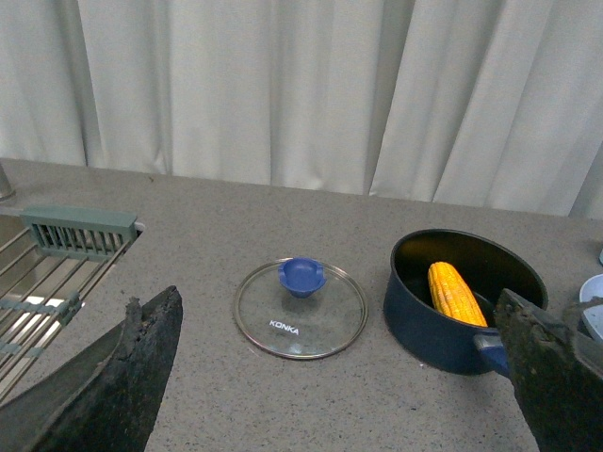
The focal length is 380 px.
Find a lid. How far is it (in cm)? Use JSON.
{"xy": [300, 308], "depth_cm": 47.7}
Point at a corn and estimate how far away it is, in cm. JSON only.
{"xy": [453, 297], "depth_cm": 42.7}
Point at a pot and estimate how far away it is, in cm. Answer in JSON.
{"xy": [453, 346], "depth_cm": 38.1}
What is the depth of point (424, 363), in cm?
42.0
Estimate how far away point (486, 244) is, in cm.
47.0
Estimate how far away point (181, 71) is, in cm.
64.9
